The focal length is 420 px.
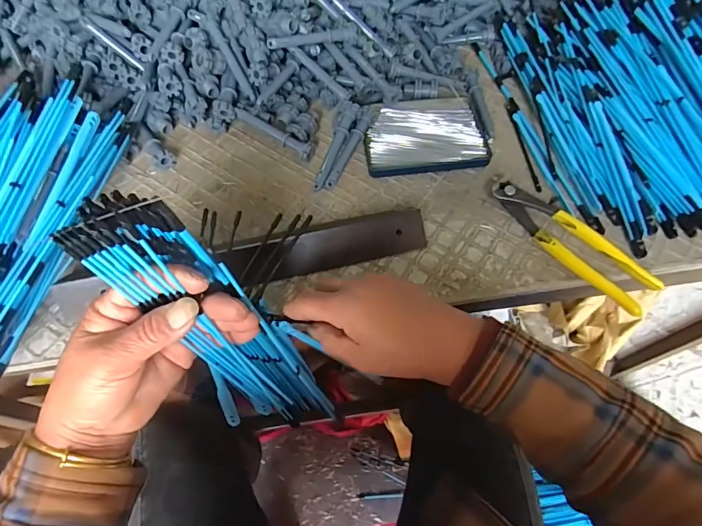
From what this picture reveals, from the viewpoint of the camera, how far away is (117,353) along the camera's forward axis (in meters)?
0.239

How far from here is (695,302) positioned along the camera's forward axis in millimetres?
762

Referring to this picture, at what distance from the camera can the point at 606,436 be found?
240 millimetres

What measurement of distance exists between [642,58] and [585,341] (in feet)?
1.849

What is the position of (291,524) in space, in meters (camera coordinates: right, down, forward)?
(-0.129, 0.569, 0.924)

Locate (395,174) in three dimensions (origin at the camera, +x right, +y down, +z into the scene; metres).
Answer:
(0.046, -0.092, 0.440)

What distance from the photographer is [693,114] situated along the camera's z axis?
1.311 ft

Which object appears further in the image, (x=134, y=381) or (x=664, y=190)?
(x=664, y=190)

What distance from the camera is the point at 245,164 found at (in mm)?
442

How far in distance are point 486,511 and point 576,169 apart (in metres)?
0.354

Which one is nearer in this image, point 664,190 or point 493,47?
point 664,190

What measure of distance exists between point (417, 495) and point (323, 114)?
440 millimetres

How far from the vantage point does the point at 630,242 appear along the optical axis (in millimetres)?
393

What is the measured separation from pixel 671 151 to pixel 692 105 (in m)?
0.045

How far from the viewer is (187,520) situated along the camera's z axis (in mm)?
431

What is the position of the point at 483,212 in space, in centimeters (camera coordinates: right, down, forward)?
(13.0, -5.0, 41.6)

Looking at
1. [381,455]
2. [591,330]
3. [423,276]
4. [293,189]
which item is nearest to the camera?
[423,276]

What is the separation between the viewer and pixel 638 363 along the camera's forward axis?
912 mm

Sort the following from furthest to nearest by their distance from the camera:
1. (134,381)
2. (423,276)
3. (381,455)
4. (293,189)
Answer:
(381,455) > (293,189) > (423,276) > (134,381)

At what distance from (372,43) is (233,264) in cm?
30.1

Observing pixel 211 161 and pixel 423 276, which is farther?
pixel 211 161

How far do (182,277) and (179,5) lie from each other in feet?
1.196

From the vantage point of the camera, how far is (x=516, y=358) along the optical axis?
0.854 feet
